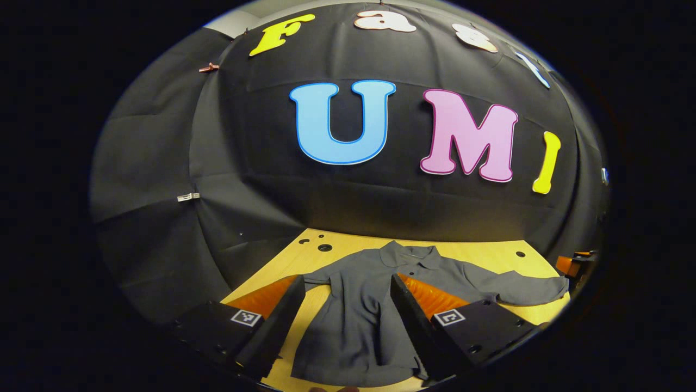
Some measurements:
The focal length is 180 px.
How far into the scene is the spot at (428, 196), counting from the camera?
0.524 m
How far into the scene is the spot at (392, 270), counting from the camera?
0.450 m
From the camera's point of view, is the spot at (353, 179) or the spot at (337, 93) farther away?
The spot at (353, 179)
